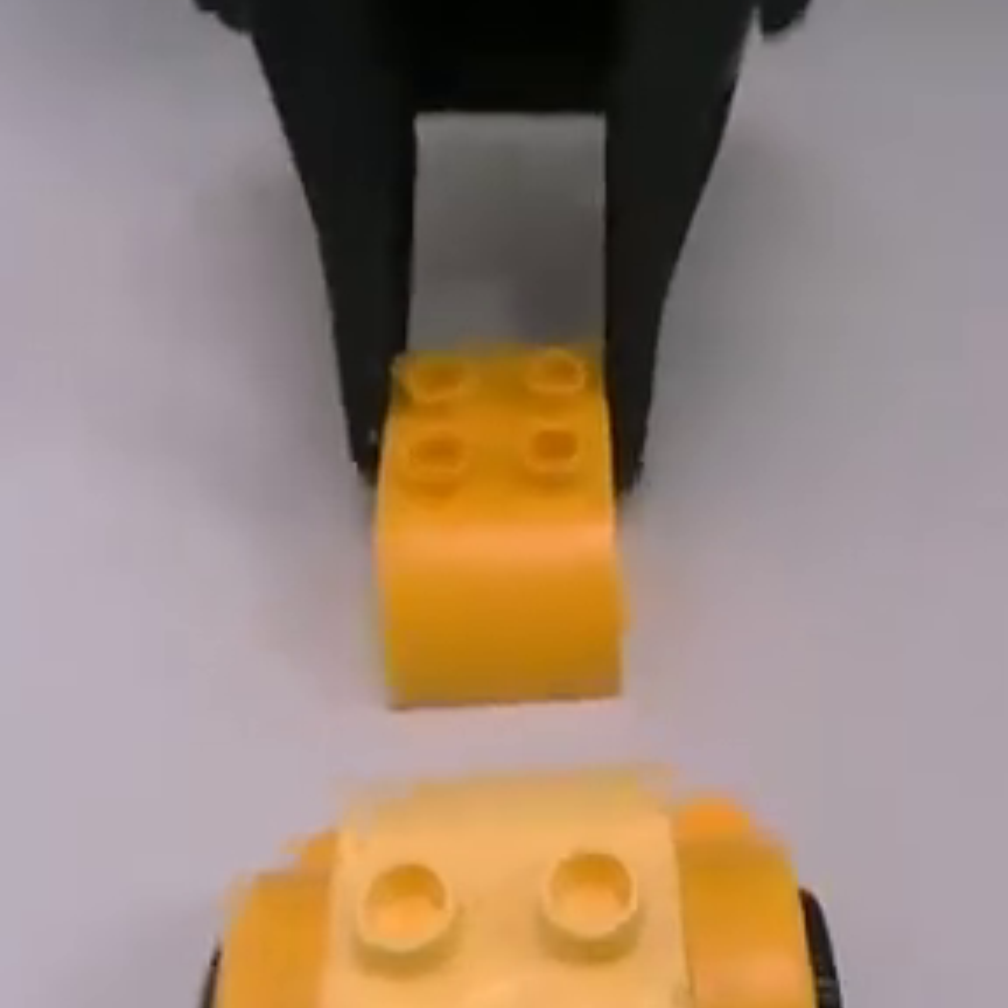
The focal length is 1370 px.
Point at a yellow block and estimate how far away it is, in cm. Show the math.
Pixel: (498, 544)
Edges: (377, 535), (615, 517)
Apparent size = sqrt((615 - 377)^2 + (535 - 517)^2) = 239 px
Real size ≈ 3.1 cm
Depth = focal length * real size / apparent size = 1370 * 3.1 / 239 = 17.8 cm
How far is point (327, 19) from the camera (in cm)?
17.7
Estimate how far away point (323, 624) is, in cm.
19.7
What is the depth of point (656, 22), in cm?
17.8
